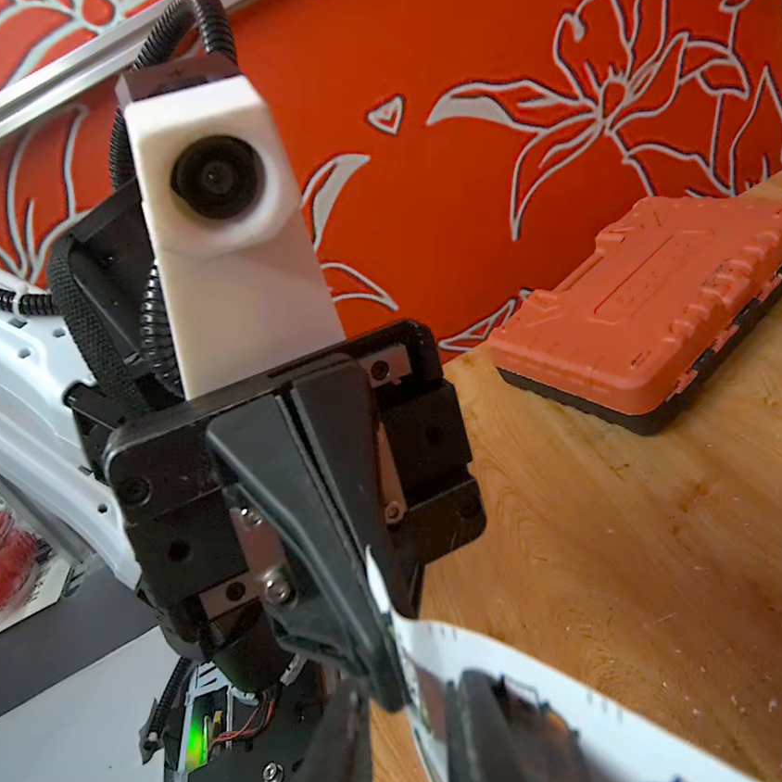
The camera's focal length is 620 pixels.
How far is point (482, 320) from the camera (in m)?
0.79
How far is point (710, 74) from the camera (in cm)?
73.4
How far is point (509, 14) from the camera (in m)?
0.66
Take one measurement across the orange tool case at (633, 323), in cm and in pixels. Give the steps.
True size ≈ 27.2 cm
Edge pixels: (557, 400), (758, 199)
Apparent size = √((758 − 557)² + (400 − 199)²) = 284 px
